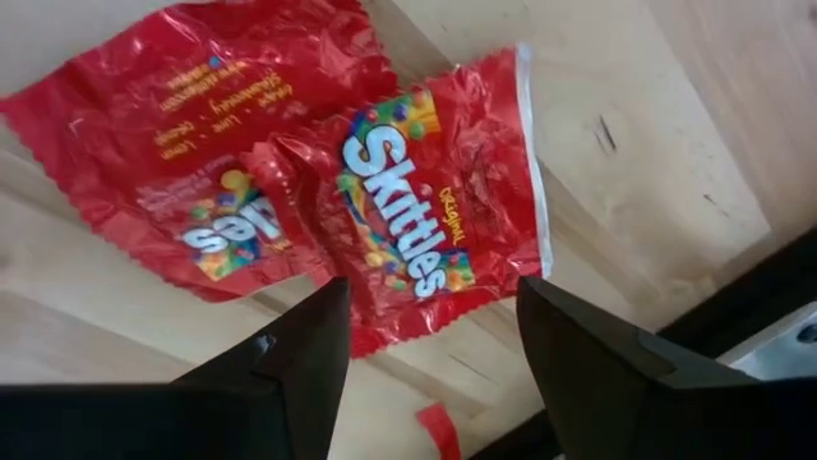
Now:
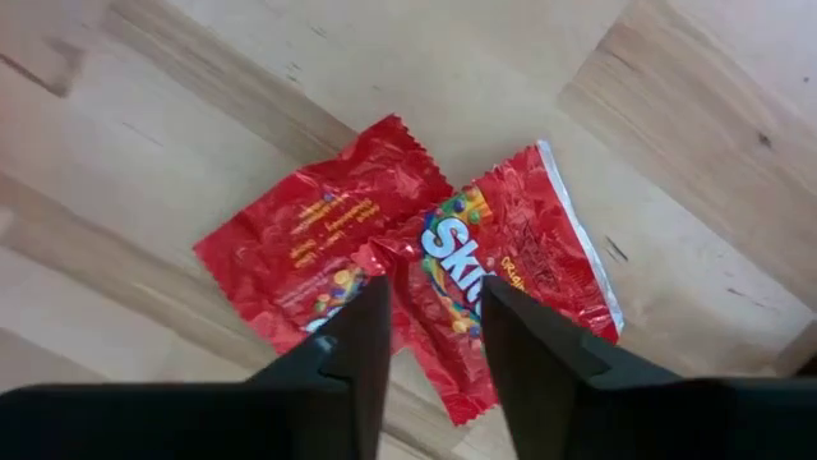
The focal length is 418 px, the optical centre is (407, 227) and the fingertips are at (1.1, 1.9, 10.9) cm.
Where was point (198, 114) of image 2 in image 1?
out of view
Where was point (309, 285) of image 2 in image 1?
[185, 185]
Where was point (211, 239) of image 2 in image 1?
[24, 98]
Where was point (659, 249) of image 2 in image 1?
[652, 140]
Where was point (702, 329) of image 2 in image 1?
[665, 236]
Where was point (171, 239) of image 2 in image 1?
out of view
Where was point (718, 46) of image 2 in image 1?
out of view
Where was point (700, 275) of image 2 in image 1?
[682, 176]
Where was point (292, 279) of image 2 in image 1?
[160, 174]
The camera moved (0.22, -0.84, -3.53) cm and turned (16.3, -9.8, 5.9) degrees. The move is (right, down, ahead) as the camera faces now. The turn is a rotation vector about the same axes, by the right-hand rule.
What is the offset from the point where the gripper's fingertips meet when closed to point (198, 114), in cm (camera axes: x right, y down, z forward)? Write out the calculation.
In image 1: out of view, so can't triangulate
Depth by eye ≈ 13.2 cm
Right of the camera = (x - centre x) · depth / focal length = (198 - 407) · 13.2 / 418 = -6.6 cm
Down from the camera = (y - centre y) · depth / focal length = (114 - 227) · 13.2 / 418 = -3.6 cm
Offset = (right, down, depth) - fingertips = (-6.6, -3.6, 13.2) - (1.1, 1.9, 10.9) = (-7.7, -5.5, 2.3) cm
Between the fingers? no
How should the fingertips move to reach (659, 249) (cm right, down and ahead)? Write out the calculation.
In image 1: (652, 140)
Lens distortion: small
Corrected for the turn = (652, 140) rotated by (-16.3, 9.8, -5.9) degrees = (745, 226)
Shift in x = 745 - 659 = 86 px
Pixels from centre = 745 - 407 = 338 px
Depth = (focal length · move right - pixels from centre · move ahead) / shift = (418 · 0.22 - 338 · (-3.53)) / 86 = (91.96 - (-1193.14)) / 86 = 1285.1 / 86 = 14.9 cm
Right of the camera = (x - centre x) · depth / focal length = (659 - 407) · 14.9 / 418 = 9.0 cm
Down from the camera = (y - centre y) · depth / focal length = (249 - 227) · 14.9 / 418 = 0.8 cm
Offset = (right, down, depth) - fingertips = (9.0, 0.8, 14.9) - (1.1, 1.9, 10.9) = (7.9, -1.1, 4.0) cm
Between the fingers? no
